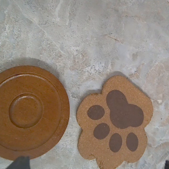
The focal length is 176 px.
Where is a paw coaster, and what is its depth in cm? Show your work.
Pixel: (114, 123)
Opposite edges: (85, 158), (143, 93)
Size in pixels = √((143 - 85)² + (158 - 93)²) = 87 px
Actual size ≈ 12.1 cm
Depth = focal length × actual size / size in pixels = 176 × 12.1 / 87 = 24.5 cm
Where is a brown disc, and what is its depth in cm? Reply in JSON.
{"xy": [22, 112], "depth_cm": 22.5}
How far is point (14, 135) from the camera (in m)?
0.22
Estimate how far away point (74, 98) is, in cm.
25.1
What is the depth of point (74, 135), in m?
0.25
